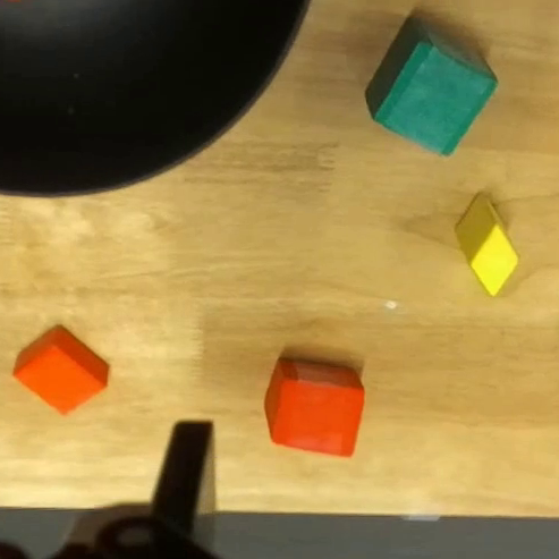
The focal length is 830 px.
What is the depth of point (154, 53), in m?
0.284
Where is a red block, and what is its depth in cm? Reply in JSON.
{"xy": [316, 409], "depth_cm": 38.1}
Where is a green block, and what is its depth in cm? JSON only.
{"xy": [433, 93], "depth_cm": 29.4}
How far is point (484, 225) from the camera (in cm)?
33.7
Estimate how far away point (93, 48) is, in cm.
29.1
